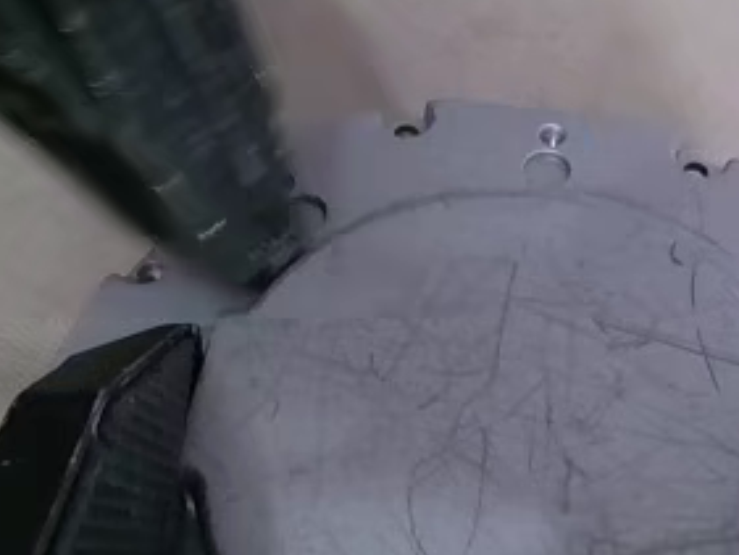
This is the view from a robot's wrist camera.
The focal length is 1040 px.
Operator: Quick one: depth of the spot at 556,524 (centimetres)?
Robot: Around 8.8 centimetres
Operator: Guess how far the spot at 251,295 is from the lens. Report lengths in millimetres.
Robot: Around 105 millimetres
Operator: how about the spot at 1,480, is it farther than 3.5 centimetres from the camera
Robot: Yes
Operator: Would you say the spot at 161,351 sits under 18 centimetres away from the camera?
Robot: Yes
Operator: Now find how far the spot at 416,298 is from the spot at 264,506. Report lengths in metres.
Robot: Around 0.025 metres
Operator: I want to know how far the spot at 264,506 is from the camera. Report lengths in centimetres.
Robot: Around 9.1 centimetres
